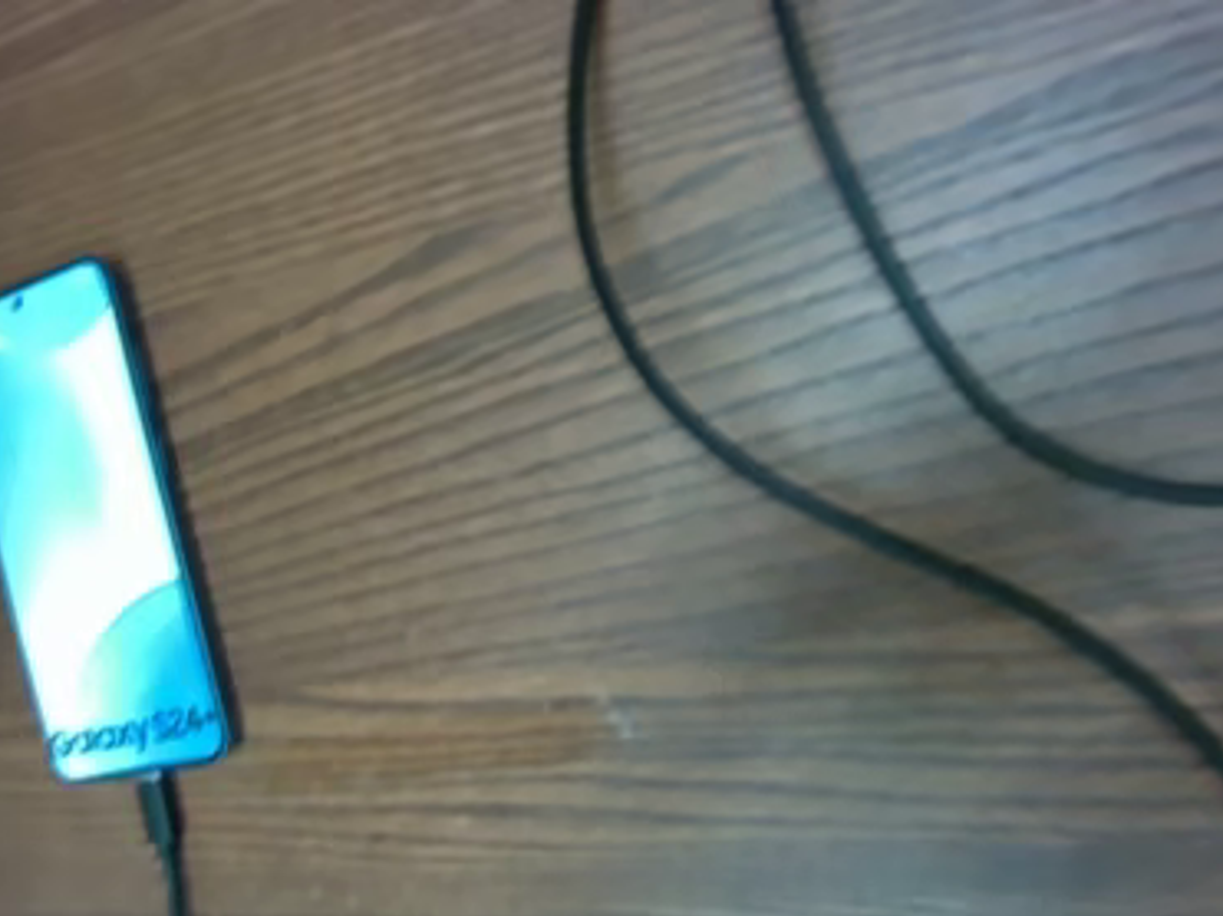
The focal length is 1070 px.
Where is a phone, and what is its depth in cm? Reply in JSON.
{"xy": [41, 357], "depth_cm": 33.3}
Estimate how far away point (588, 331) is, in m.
0.278
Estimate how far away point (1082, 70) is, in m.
0.231
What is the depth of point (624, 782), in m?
0.291
